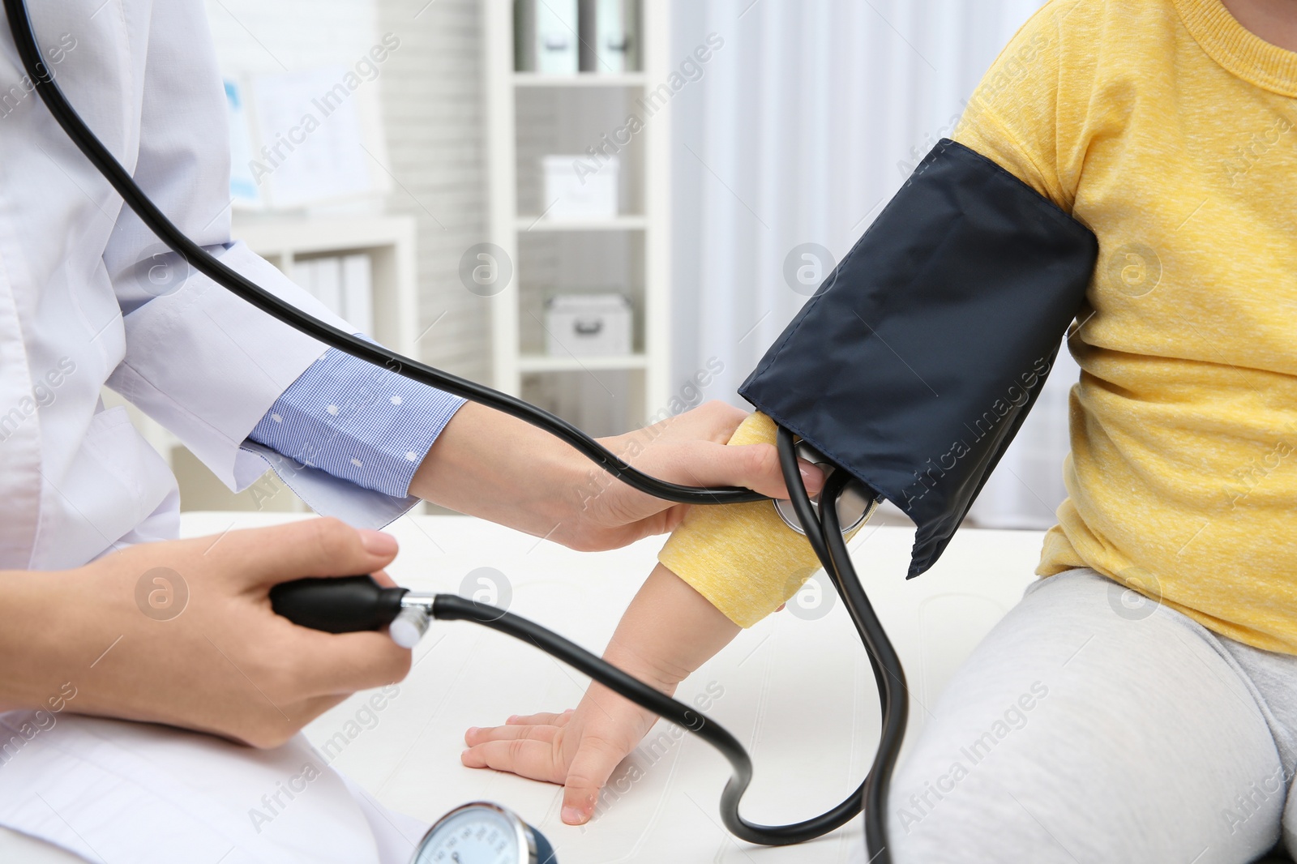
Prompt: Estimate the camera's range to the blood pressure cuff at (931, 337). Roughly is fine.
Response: 61 cm

